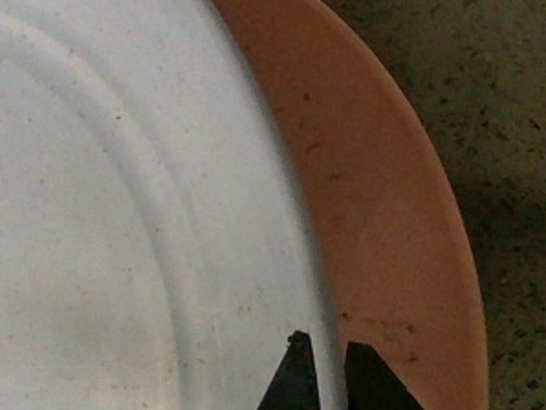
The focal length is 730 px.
1. How far is point [545, 169] from where the picture was taken, in centimeters? Round it. Leave out the unit.
18
2. Please compute the straight-line distance between point [545, 169] and the pink plate located at [389, 233]. In centimeters, please. Round it. Leave out the unit.
5
3. Tell me which of the pink plate located at [389, 233] and point [63, 88] sits nearer to the lens.
point [63, 88]
4. Okay, point [301, 356] versus point [455, 341]: which one's closer to the camera?
point [301, 356]
5. Compute the norm of the vector from point [63, 88] to point [37, 381]. In centimeters, please. Round it. Leave out the unit.
6
6. Is point [129, 346] less than 30 cm out from the lens? Write 1 for yes and 0 for no.
1
7. Are the camera and point [37, 381] separated by more than 6 cm? Write 1 for yes and 0 for no.
1
8. Measure point [61, 108] to point [129, 346], straight line. In centimeters, please. Round it. Leave out the unit.
5
